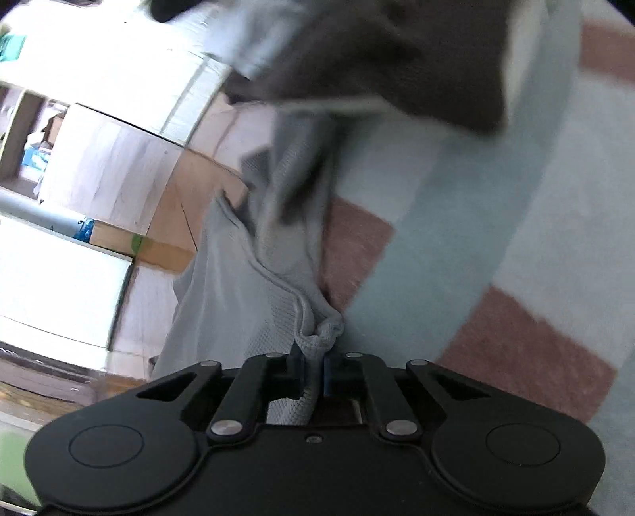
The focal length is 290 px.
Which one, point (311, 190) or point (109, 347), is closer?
point (311, 190)

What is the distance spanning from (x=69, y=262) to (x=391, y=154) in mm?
1664

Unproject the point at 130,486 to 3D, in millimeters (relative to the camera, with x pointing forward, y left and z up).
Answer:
(35, 33, -38)

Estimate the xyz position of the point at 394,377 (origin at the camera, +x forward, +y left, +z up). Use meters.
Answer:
(0.084, -0.025, -0.031)

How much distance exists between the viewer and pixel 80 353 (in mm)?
1457

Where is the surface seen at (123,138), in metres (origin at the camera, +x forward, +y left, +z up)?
(1.013, 0.839, 0.603)

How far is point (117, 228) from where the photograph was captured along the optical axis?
1.202 meters

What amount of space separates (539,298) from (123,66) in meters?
1.497

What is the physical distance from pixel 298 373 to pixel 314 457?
4.5cm

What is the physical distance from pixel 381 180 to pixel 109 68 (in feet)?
4.613

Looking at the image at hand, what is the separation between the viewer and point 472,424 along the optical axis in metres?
0.053

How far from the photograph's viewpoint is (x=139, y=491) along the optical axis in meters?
0.035

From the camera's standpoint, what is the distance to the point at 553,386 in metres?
0.077

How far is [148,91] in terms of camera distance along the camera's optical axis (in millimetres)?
964

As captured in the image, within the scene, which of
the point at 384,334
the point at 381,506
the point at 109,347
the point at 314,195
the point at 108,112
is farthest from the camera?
the point at 109,347

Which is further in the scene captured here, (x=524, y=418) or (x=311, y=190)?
(x=311, y=190)

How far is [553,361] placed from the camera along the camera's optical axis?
80 millimetres

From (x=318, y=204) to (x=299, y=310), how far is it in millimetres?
92

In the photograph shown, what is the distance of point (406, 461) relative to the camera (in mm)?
46

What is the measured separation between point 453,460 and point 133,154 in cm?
143.6

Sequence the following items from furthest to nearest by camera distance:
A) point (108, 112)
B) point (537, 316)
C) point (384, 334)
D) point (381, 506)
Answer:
point (108, 112) > point (384, 334) > point (537, 316) > point (381, 506)

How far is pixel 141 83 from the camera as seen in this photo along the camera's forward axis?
0.929 metres

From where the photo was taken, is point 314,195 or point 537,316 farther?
point 314,195
